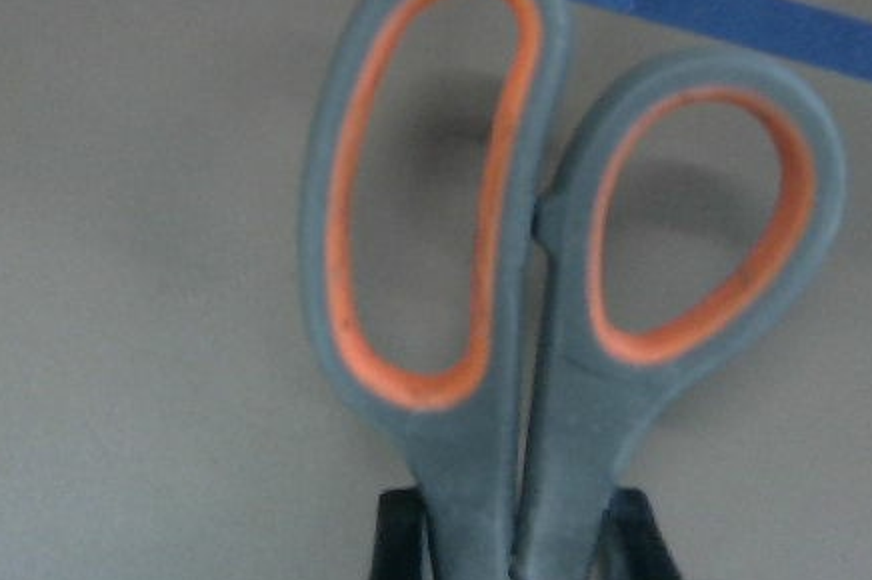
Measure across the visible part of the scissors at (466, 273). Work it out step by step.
Real size ~ 7.5 cm
Edge pixels: (307, 171), (669, 403)
Apparent size = sqrt((669 - 307)**2 + (403 - 171)**2) = 430 px
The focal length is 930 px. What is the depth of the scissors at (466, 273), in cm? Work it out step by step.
Distance from the camera = focal length * real size / apparent size = 930 * 7.5 / 430 = 16.2 cm
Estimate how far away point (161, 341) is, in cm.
16.9
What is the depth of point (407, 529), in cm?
14.2
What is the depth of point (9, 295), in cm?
16.6
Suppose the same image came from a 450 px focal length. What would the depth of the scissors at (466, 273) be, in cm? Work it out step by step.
Distance from the camera = focal length * real size / apparent size = 450 * 7.5 / 430 = 7.8 cm
